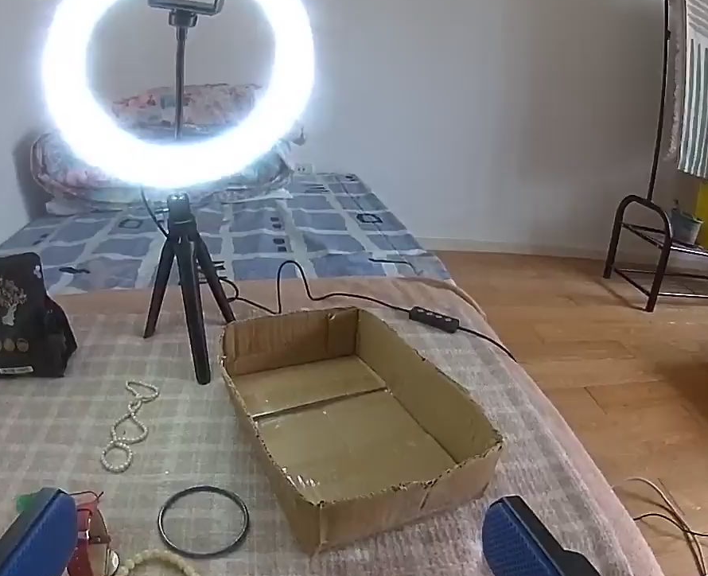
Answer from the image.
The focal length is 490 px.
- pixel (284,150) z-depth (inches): 50
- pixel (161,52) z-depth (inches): 58
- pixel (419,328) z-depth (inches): 25
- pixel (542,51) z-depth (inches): 68
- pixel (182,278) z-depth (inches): 20
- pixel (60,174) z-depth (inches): 44
